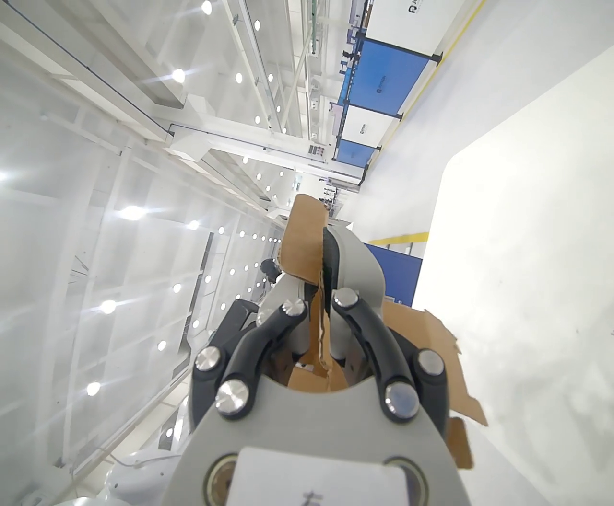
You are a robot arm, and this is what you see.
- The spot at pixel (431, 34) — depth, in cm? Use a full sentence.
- Looking through the camera, the spot at pixel (431, 34) is about 285.6 cm away.
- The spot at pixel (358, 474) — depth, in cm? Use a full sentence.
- Looking through the camera, the spot at pixel (358, 474) is about 4.5 cm away.
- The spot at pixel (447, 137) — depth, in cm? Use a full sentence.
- Looking through the camera, the spot at pixel (447, 137) is about 235.2 cm away.
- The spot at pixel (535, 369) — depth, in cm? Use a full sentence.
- Looking through the camera, the spot at pixel (535, 369) is about 29.3 cm away.
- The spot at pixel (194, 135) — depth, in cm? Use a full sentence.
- Looking through the camera, the spot at pixel (194, 135) is about 389.4 cm away.
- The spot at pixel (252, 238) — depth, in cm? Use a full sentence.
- Looking through the camera, the spot at pixel (252, 238) is about 692.4 cm away.
